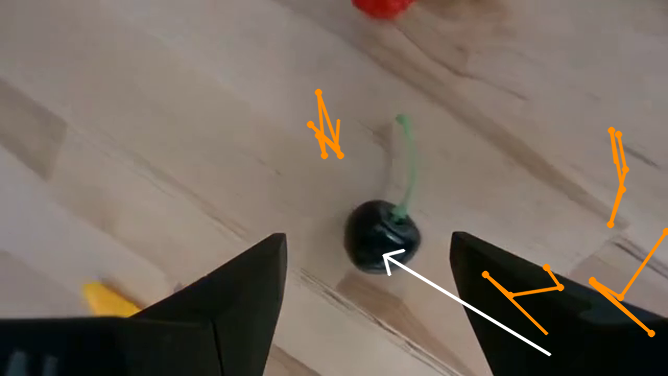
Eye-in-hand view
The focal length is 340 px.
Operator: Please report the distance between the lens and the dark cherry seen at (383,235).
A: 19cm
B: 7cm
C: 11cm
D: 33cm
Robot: C
